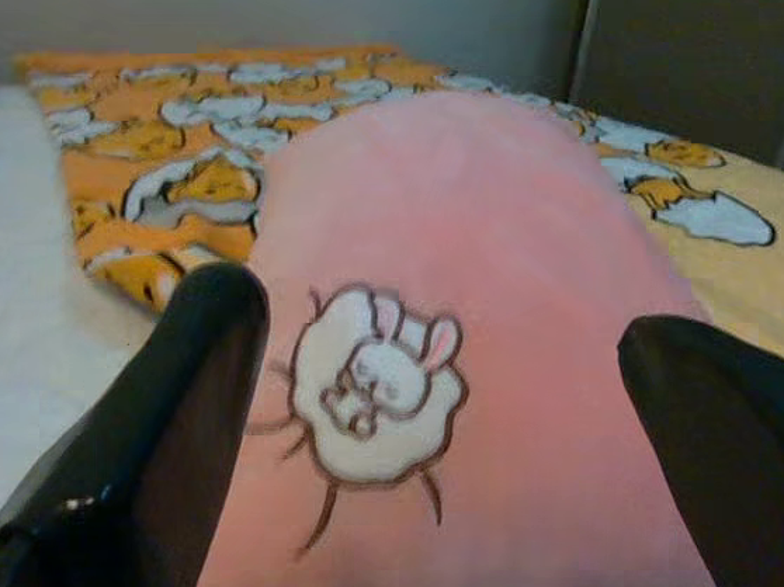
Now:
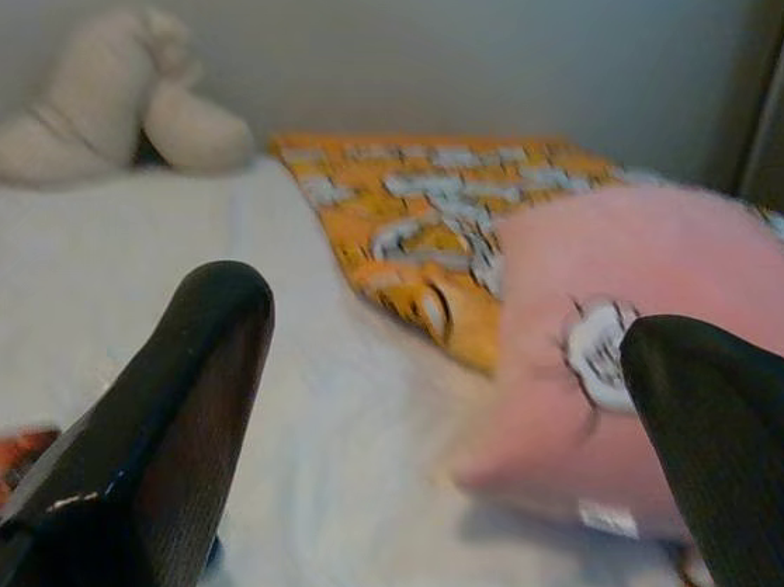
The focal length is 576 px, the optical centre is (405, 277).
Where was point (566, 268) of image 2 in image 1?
[310, 237]
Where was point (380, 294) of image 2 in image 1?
[105, 274]
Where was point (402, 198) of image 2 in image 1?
[181, 128]
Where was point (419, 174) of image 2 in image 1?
[210, 95]
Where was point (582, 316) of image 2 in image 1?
[320, 319]
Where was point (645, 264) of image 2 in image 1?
[416, 223]
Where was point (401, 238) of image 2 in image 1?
[166, 182]
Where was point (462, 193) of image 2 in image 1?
[260, 114]
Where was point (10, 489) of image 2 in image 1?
out of view
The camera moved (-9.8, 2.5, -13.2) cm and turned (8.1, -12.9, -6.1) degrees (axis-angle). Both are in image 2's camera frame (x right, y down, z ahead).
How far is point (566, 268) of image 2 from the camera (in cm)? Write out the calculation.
Same point in image 1: (310, 237)
Lens distortion: small
With the camera's turn undone = (310, 237) rotated by (-8.1, 12.9, 6.1) degrees = (441, 316)
Disparity in x = 441 - 566 = -125 px
Pixels from centre = 441 - 405 = 36 px
Depth = (focal length * move right - pixels from centre * move ahead) / disparity = (576 * (-9.8) - 36 * (-13.2)) / (-125) = (-5644.8 - (-475.2)) / (-125) = -5169.6 / (-125) = 41.4 cm
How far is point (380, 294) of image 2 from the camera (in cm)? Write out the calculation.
Same point in image 1: (105, 274)
Lens distortion: small
With the camera's turn undone = (105, 274) rotated by (-8.1, 12.9, 6.1) degrees = (251, 330)
Disparity in x = 251 - 380 = -129 px
Pixels from centre = 251 - 405 = -154 px
Depth = (focal length * move right - pixels from centre * move ahead) / disparity = (576 * (-9.8) - (-154) * (-13.2)) / (-129) = (-5644.8 - 2032.8) / (-129) = -7677.6 / (-129) = 59.5 cm
